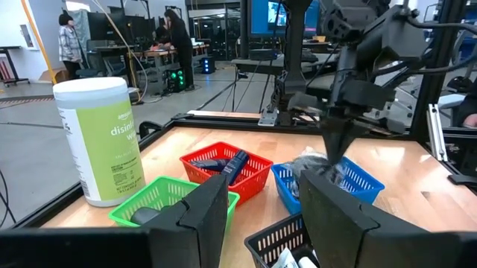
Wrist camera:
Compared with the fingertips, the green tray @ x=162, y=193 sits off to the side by 149 millimeters left.
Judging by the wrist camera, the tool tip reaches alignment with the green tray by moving down.
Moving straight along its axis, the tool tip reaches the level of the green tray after 269 millimeters.
